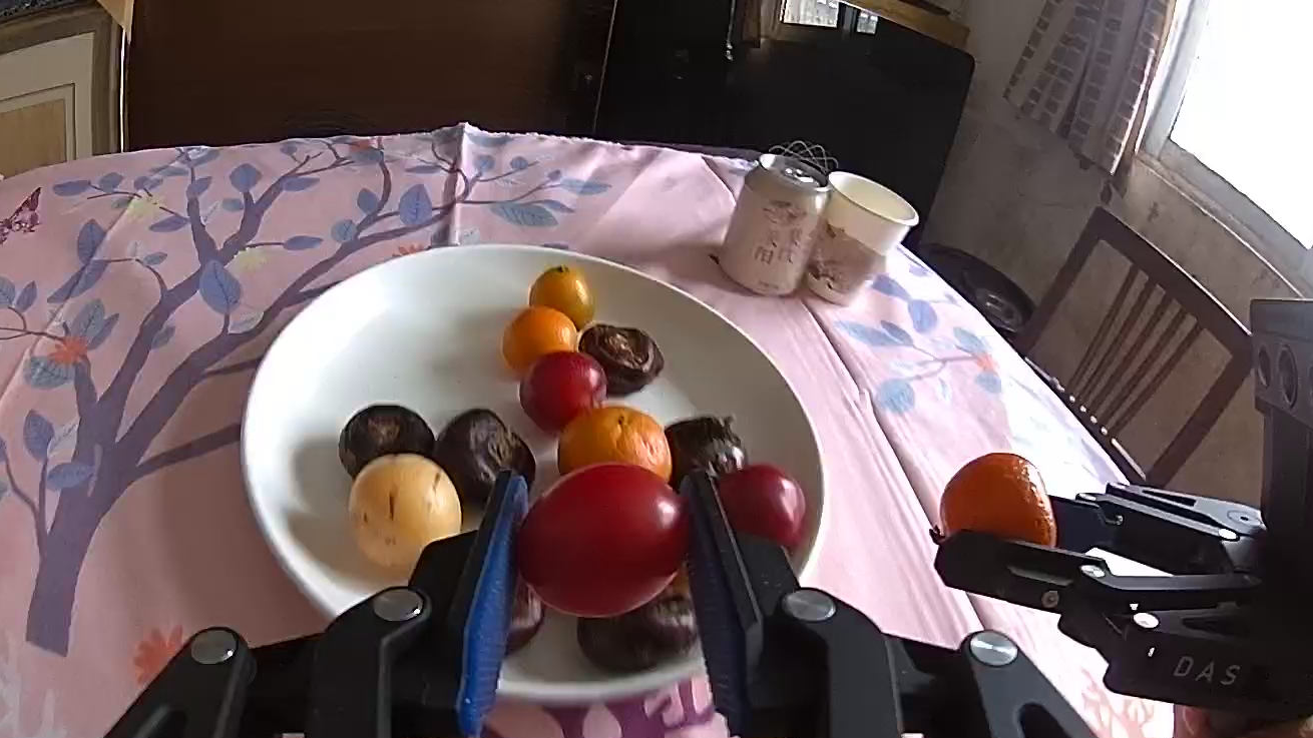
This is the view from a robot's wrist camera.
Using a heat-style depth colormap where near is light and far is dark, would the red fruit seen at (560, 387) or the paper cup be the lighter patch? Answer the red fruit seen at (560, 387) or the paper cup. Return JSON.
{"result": "the red fruit"}
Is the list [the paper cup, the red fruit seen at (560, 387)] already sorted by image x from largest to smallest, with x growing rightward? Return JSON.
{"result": "yes"}
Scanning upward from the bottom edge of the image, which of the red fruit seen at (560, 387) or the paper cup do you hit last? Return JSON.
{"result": "the paper cup"}
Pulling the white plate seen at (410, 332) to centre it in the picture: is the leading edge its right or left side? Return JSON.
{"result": "right"}
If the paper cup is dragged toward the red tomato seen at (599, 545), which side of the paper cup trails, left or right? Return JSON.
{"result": "right"}
